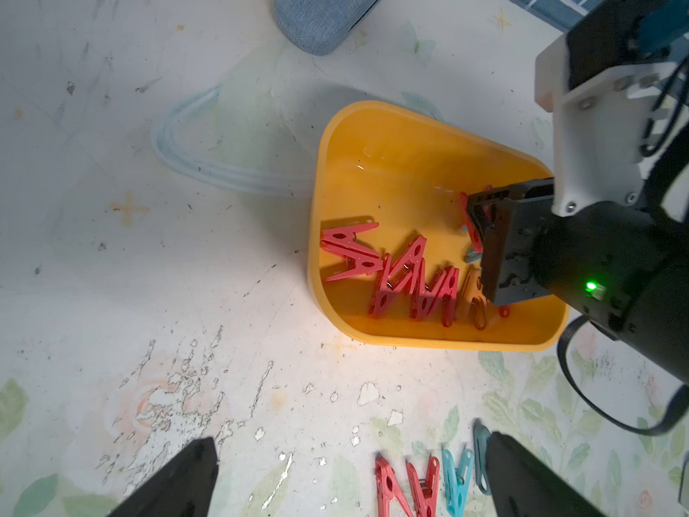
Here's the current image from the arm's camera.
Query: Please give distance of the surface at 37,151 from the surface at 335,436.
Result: Around 28.6 cm.
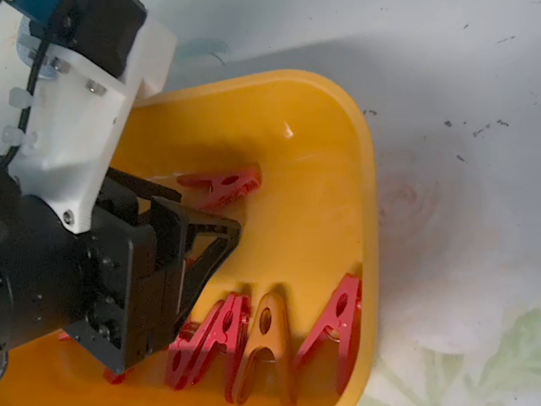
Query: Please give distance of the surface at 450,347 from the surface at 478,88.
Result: Around 13.1 cm.
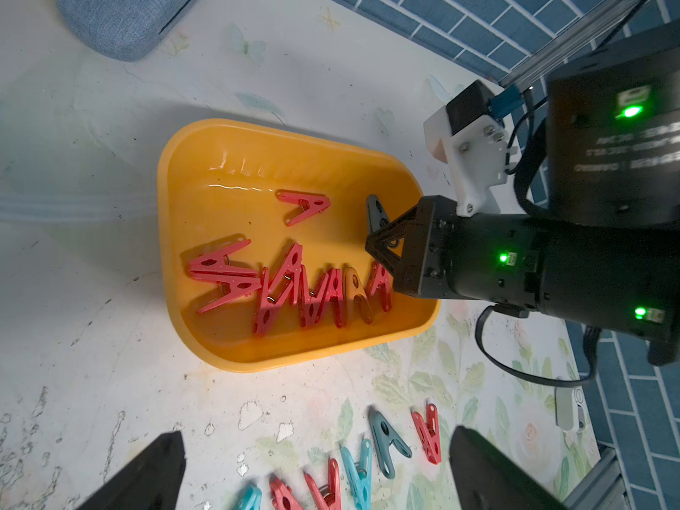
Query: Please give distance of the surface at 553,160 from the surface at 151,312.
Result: Around 26.2 cm.
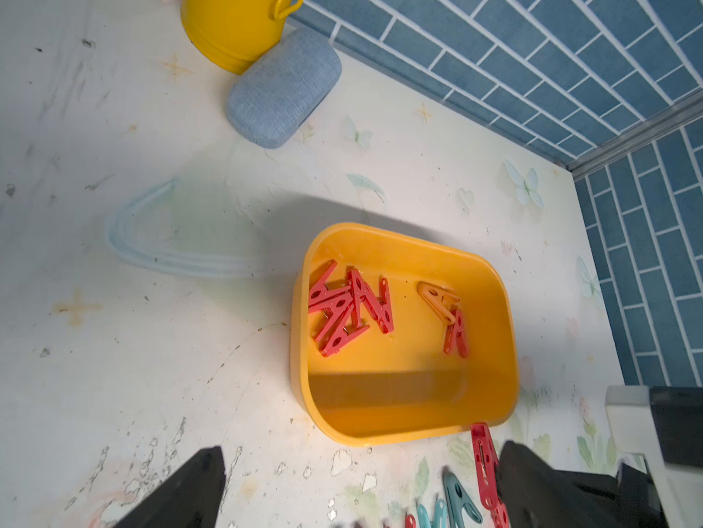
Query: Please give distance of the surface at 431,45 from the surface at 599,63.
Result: Around 28.3 cm.
